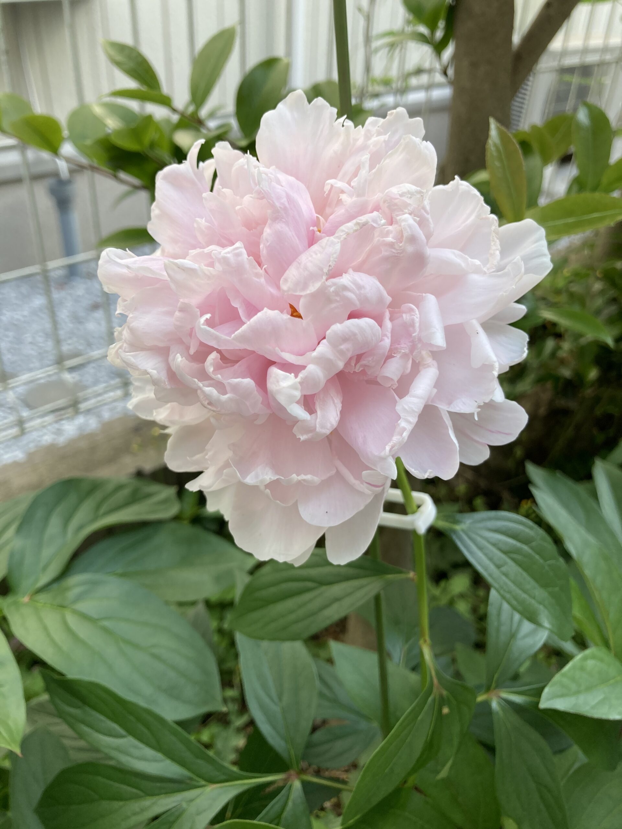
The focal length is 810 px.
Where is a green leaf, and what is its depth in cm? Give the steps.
Pixel: (134, 733)
Edge pixels: (46, 686), (249, 779)
Size in pixels = sqrt((249 - 46)**2 + (779 - 686)**2) = 223 px
Actual size ~ 8.8 cm
Distance = focal length * actual size / size in pixels = 810 * 8.8 / 223 = 32.0 cm
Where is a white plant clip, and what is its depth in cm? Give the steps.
Pixel: (410, 520)
Edge pixels: (381, 512), (435, 514)
Size in pixels = sqrt((435 - 381)**2 + (514 - 512)**2) = 54 px
Actual size ~ 2.1 cm
Distance = focal length * actual size / size in pixels = 810 * 2.1 / 54 = 31.5 cm
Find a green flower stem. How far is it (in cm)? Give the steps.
Pixel: (419, 573)
Edge pixels: (399, 458), (424, 686)
Size in pixels = sqrt((424 - 399)**2 + (686 - 458)**2) = 229 px
Actual size ~ 9.1 cm
Distance = focal length * actual size / size in pixels = 810 * 9.1 / 229 = 32.2 cm
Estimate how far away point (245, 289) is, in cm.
23.7
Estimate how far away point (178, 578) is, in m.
0.464
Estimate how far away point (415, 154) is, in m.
0.249
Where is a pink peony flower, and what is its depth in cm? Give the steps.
Pixel: (321, 323)
Edge pixels: (255, 552), (394, 111)
Size in pixels = sqrt((394 - 255)**2 + (552 - 111)**2) = 462 px
Actual size ~ 14.1 cm
Distance = focal length * actual size / size in pixels = 810 * 14.1 / 462 = 24.7 cm
